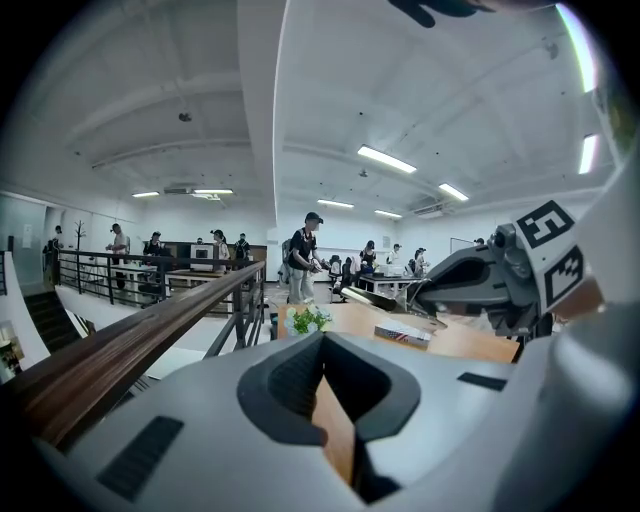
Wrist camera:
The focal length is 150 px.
Q: From this vantage point, how far off is the spot at pixel (308, 172), in cm? Digits only.
A: 369
Q: Say how far the spot at pixel (438, 174) is from the spot at pixel (355, 264). Give it in cm. Digits only.
A: 355
Q: How far off is the spot at pixel (404, 163) from the spot at pixel (187, 227), in cm? Digits only.
A: 620
Q: closer one? the spot at pixel (187, 227) / the spot at pixel (355, 264)
A: spot at pixel (355, 264)
